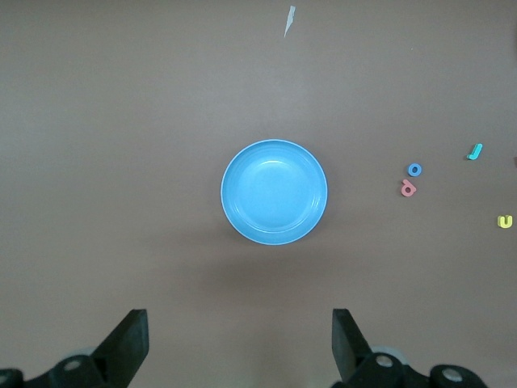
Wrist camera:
Question for the scene: gripper goes 20 cm ahead in its facing direction — is the blue plate at (274,192) still beyond it?
(A) Yes
(B) No
(A)
I'm trying to aim at the blue plate at (274,192) — tell me the sideways and up/down shift.
(A) right 3.5 cm, down 3.3 cm
(B) left 3.5 cm, down 3.3 cm
(C) left 3.5 cm, up 3.3 cm
(D) right 3.5 cm, up 3.3 cm
(D)
